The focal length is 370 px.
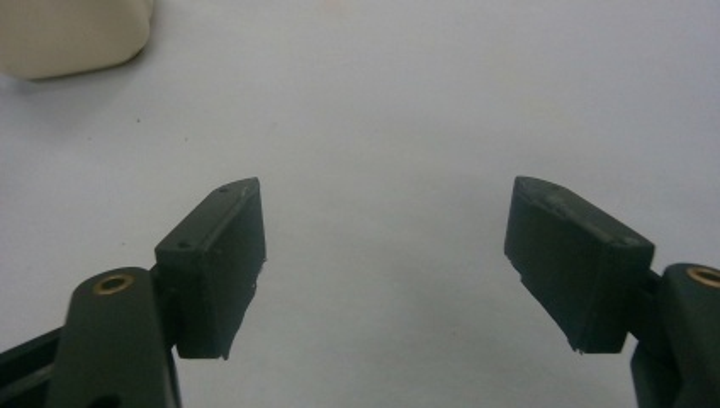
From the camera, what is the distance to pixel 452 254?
0.143 metres

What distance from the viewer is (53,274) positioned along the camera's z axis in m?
0.147

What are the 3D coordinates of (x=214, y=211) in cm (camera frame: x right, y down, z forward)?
(-3.2, 0.2, 8.1)

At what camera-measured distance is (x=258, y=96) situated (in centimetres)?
18.9

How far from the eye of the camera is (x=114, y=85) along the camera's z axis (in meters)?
0.198

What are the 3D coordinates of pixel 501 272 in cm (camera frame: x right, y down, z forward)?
(5.4, 2.6, 13.9)

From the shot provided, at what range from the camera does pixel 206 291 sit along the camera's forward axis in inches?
2.69

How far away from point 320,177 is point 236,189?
0.242ft

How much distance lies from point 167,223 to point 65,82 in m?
0.119

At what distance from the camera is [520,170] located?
0.526ft

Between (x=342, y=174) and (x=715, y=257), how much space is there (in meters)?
0.147

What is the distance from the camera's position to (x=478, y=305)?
5.27 inches

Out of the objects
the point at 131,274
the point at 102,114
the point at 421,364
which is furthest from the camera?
the point at 102,114

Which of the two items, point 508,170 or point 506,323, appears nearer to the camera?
point 506,323

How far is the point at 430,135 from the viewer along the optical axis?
17.2 centimetres

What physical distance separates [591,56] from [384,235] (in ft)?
0.489

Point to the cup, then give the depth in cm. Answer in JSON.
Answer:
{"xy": [72, 34], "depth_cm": 17.7}
